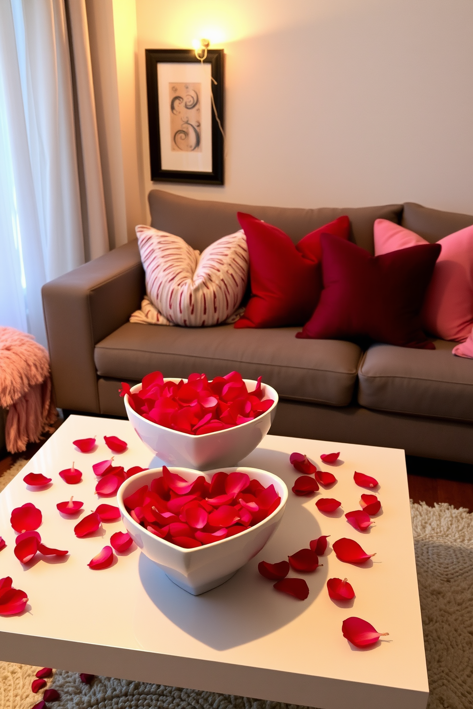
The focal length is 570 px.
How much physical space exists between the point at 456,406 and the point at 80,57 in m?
2.19

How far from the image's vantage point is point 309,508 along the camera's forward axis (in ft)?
3.98

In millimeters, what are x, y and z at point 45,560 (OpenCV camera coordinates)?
(-355, 382, 1052)

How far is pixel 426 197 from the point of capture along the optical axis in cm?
271

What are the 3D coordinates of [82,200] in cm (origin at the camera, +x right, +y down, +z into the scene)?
(-77, -76, 281)

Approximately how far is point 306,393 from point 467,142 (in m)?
1.46

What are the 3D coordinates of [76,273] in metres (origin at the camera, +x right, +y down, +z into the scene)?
(-0.64, -0.32, 2.27)

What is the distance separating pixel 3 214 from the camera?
8.07ft

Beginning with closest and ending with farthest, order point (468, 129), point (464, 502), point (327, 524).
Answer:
point (327, 524) → point (464, 502) → point (468, 129)

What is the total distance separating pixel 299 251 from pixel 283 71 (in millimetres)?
945

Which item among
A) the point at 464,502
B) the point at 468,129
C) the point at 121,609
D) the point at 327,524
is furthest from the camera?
the point at 468,129

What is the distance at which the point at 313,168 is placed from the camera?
281 cm

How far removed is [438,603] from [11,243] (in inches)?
85.7

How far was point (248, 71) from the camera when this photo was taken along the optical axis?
8.98 feet

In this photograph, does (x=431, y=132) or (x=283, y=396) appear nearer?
(x=283, y=396)

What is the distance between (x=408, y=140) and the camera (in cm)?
265

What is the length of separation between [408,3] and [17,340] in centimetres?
219

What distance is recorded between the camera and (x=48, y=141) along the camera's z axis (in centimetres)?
257

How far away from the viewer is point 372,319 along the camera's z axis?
84.0 inches

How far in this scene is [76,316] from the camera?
2.15m

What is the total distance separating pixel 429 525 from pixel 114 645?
126 centimetres

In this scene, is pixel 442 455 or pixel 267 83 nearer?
pixel 442 455
